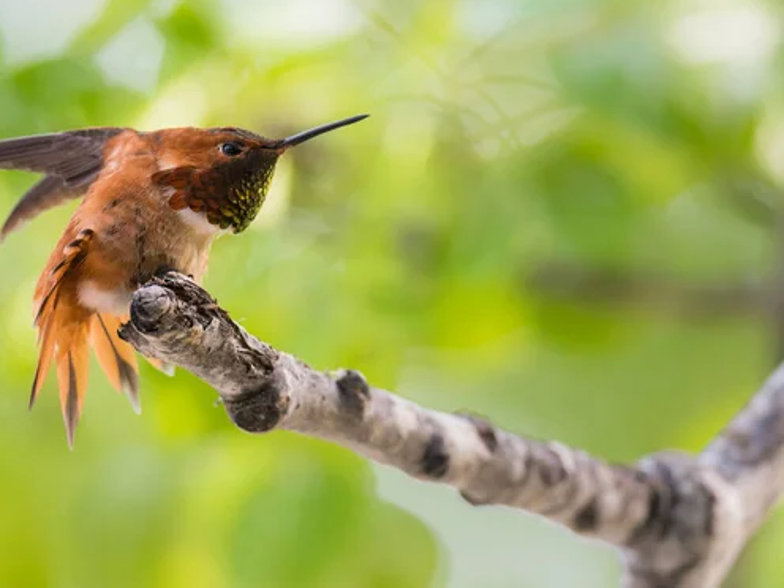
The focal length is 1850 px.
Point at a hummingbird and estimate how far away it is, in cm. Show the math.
Location: (124, 228)
Edge pixels: (32, 405), (364, 114)
Span in pixels = sqrt((364 - 32)**2 + (405 - 114)**2) = 441 px
True span ~ 7.8 cm
Distance = focal length * true span / span in pixels = 1850 * 7.8 / 441 = 32.7 cm
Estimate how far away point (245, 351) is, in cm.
31.3
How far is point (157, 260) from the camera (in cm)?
32.1
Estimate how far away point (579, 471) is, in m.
0.405
